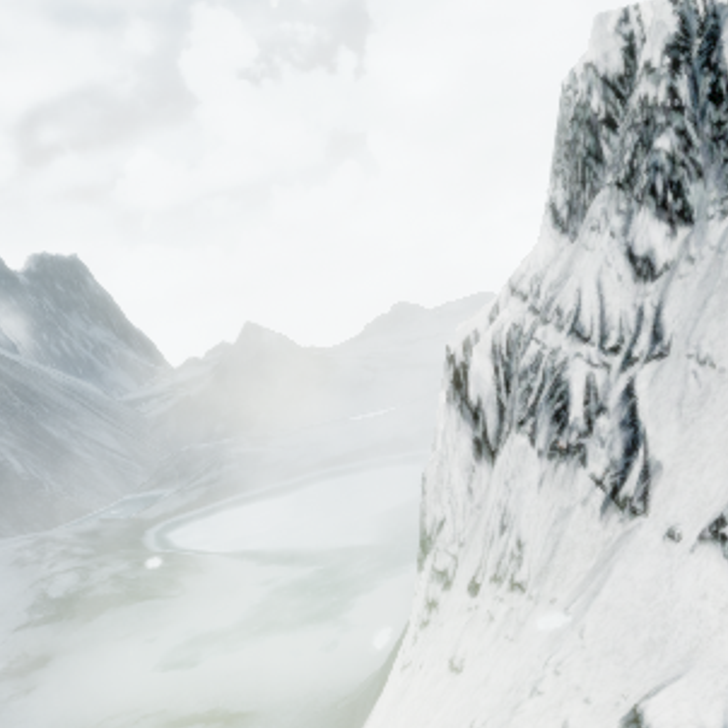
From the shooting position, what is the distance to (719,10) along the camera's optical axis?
2931 mm

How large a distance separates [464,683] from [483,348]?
4.44 ft

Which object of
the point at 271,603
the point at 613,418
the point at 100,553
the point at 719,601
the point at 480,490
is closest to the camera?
the point at 719,601

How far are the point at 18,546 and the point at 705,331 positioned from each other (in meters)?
13.5

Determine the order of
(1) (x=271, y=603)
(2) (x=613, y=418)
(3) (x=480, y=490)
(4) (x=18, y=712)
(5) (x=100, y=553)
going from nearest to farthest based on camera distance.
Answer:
(2) (x=613, y=418), (3) (x=480, y=490), (4) (x=18, y=712), (1) (x=271, y=603), (5) (x=100, y=553)

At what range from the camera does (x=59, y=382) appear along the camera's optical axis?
99.0 ft

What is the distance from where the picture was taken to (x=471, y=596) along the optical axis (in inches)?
109

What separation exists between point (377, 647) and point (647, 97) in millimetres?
4910

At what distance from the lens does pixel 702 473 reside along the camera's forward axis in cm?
216

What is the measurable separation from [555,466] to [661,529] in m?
0.50

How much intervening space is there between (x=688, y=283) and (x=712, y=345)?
0.28 meters

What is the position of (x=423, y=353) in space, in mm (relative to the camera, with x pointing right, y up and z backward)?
(2125, 224, -30782)

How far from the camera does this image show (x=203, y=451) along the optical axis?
69.8ft

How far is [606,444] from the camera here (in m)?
2.45

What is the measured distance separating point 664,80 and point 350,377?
83.9 feet

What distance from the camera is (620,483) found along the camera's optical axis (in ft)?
7.76

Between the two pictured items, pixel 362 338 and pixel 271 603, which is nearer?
pixel 271 603

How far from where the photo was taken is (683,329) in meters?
2.51

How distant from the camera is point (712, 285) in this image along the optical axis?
8.26 ft

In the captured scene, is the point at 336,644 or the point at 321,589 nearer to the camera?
the point at 336,644

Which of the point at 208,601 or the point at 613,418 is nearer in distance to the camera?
the point at 613,418

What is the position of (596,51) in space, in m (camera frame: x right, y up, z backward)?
(0.88, 1.18, -3.32)

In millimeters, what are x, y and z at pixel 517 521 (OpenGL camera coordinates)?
(506, -550, -2649)
